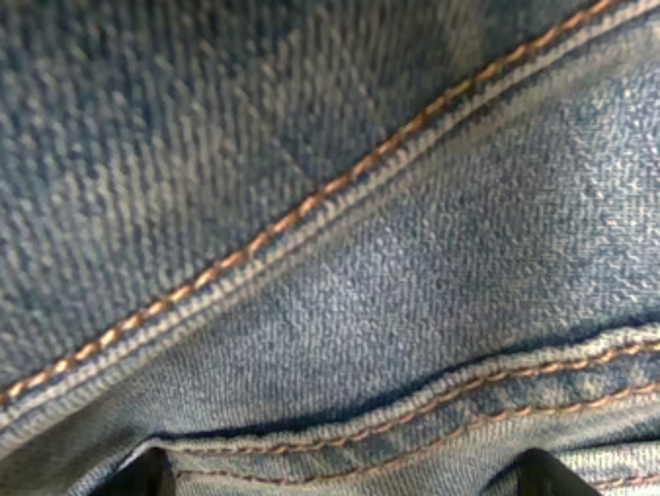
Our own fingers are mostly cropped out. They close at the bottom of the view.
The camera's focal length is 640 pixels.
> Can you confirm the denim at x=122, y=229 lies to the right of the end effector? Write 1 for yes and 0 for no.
0
